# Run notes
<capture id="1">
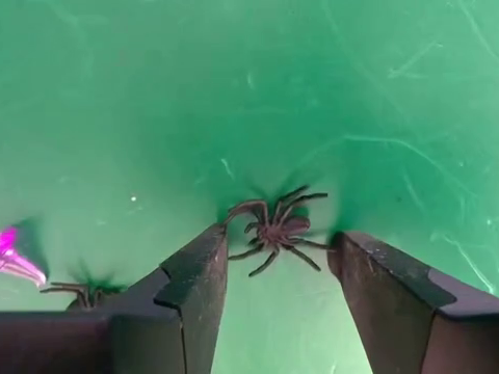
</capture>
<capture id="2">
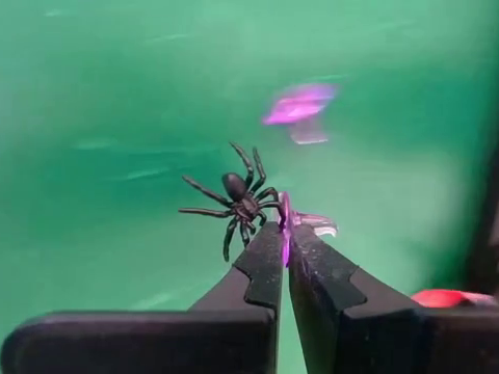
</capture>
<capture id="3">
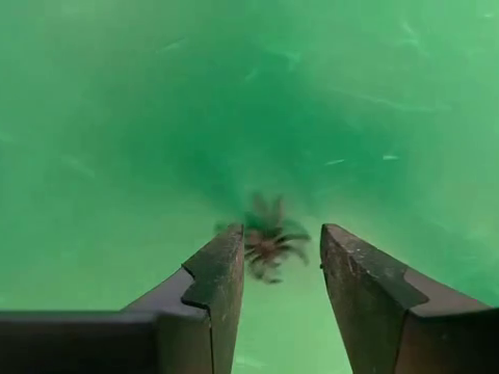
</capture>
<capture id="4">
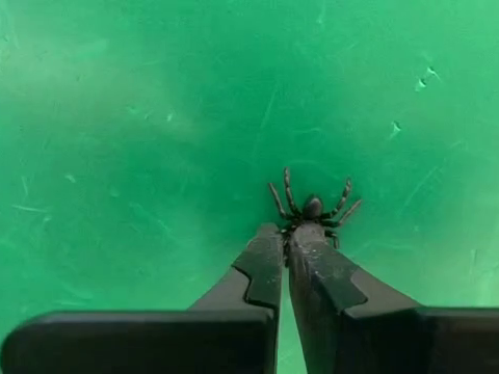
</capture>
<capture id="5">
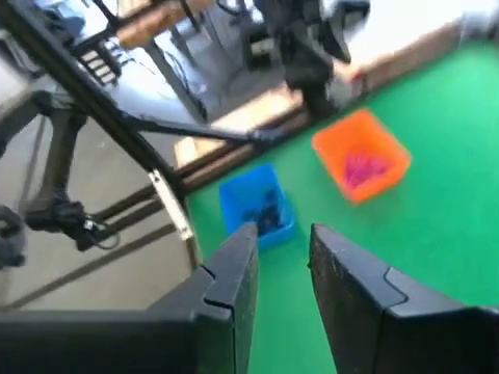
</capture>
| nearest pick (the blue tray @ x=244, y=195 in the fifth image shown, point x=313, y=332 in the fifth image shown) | Point x=313, y=332 in the fifth image shown. |
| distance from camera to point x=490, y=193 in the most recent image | 50.2 cm. |
